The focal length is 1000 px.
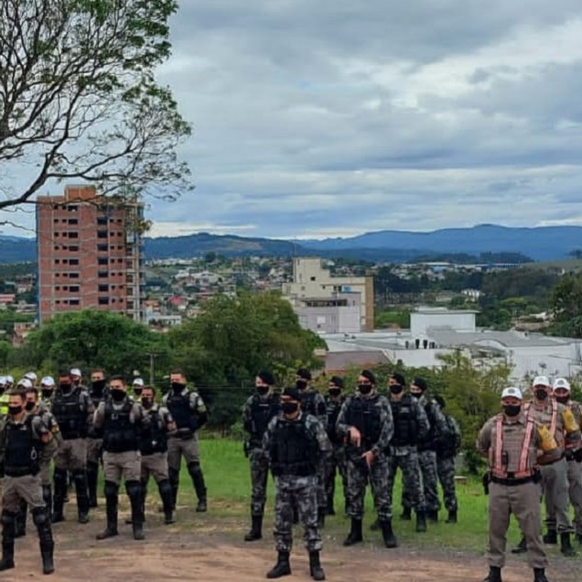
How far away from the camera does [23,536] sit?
12.1m

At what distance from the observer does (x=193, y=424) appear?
530 inches

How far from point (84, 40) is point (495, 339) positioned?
213ft

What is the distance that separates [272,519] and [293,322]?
4304 centimetres

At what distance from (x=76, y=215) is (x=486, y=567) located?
47.1 ft

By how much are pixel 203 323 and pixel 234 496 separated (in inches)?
1389

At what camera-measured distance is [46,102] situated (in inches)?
618

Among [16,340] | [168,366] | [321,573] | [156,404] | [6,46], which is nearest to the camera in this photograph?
[321,573]

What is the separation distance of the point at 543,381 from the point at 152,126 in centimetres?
845

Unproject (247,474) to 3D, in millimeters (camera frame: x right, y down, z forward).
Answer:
(-770, 3247, 17717)

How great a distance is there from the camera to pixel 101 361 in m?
46.6

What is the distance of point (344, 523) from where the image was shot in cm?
1284

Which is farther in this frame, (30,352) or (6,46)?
(30,352)

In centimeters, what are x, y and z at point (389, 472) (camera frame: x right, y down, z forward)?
(114, 210, 1161)

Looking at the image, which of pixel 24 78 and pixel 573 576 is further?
pixel 24 78

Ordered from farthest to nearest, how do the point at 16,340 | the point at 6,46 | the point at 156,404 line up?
the point at 16,340 → the point at 6,46 → the point at 156,404

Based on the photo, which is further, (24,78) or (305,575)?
(24,78)

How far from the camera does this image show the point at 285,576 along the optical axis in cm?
1007

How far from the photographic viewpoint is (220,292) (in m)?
55.6

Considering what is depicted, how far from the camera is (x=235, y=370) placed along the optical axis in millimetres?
49468

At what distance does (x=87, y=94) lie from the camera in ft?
52.2

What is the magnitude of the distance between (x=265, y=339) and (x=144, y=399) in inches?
1490

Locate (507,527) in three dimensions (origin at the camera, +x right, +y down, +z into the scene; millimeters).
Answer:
(2111, 2307, 9797)
